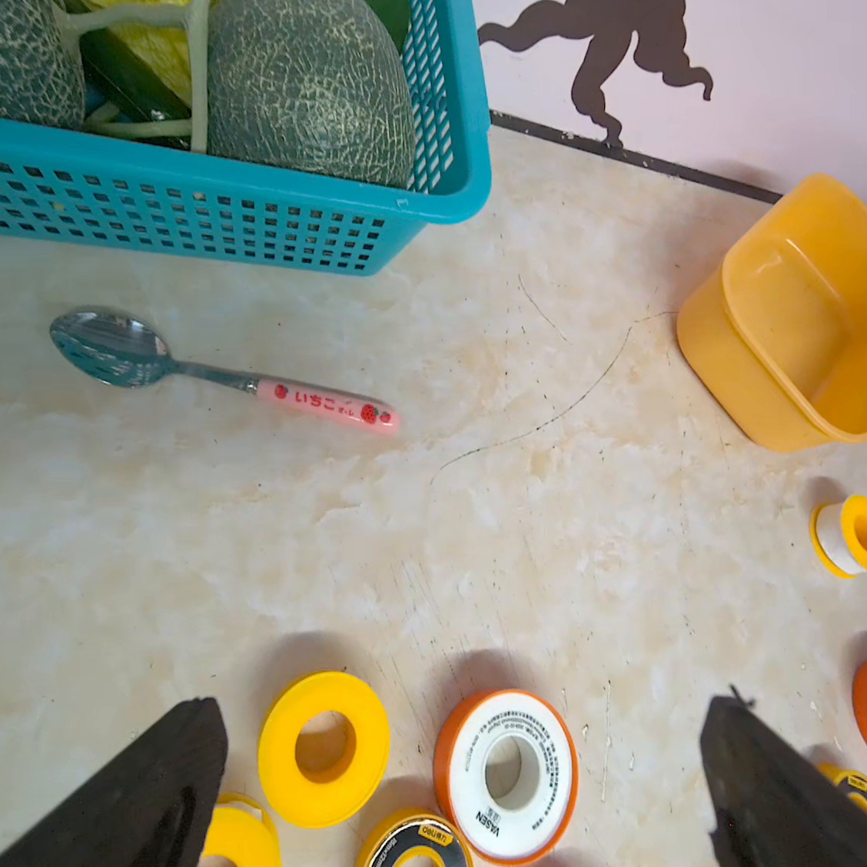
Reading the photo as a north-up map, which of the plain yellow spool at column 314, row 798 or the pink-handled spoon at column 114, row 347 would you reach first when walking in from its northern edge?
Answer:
The pink-handled spoon
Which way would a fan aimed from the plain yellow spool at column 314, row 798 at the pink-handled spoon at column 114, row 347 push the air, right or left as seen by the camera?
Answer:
Left
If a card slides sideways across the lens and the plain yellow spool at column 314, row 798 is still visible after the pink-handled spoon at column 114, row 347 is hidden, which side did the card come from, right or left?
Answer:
Left
